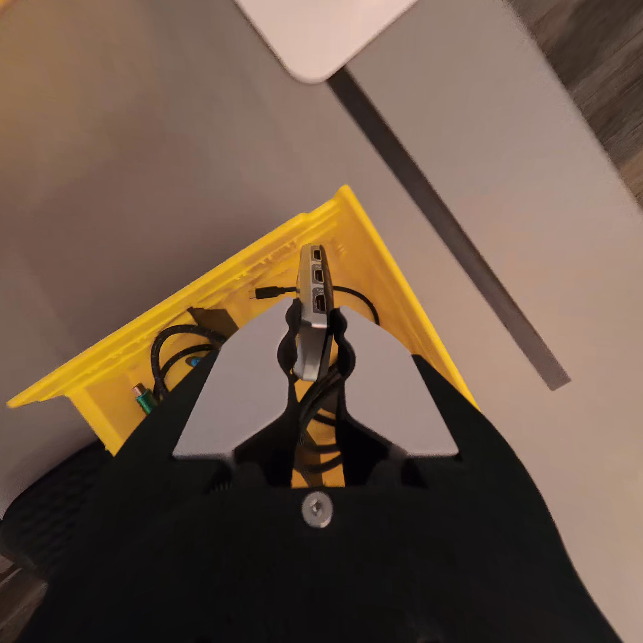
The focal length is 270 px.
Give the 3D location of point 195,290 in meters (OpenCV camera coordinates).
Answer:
(-0.087, -0.021, 0.186)

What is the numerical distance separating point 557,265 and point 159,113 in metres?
0.434

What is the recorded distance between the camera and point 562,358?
29.7cm

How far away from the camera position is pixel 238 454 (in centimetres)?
6.4

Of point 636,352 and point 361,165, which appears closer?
point 361,165

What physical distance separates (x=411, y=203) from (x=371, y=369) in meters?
0.246

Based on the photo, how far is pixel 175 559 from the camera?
0.044 meters

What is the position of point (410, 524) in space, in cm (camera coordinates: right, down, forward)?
(1.6, 3.6, 4.8)

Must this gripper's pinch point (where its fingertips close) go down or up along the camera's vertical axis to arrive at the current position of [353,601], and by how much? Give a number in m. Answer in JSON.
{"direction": "down", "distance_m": 0.048}

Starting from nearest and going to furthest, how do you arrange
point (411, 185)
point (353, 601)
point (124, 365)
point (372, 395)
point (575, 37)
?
point (353, 601) < point (372, 395) < point (124, 365) < point (411, 185) < point (575, 37)

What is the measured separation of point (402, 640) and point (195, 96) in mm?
371

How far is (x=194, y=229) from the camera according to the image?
0.276 metres

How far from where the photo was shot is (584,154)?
10.80 inches

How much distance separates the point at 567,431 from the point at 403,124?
37.9 cm

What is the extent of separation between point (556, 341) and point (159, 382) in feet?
1.354

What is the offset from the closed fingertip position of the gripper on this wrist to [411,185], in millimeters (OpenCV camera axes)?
(93, -133, 131)

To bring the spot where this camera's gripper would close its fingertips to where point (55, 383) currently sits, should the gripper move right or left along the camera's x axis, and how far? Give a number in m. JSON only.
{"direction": "left", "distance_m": 0.192}

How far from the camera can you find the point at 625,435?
308 millimetres

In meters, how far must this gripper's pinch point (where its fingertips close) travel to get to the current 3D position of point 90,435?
0.325

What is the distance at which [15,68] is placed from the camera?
25.7 centimetres

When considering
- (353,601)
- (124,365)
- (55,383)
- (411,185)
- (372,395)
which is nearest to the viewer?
(353,601)

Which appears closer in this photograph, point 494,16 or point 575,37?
point 494,16

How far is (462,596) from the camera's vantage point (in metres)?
0.040

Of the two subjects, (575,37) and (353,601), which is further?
(575,37)

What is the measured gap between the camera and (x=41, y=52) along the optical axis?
256mm

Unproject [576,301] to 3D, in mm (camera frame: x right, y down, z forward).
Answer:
(275, -22, 290)

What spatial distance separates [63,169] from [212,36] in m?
0.195
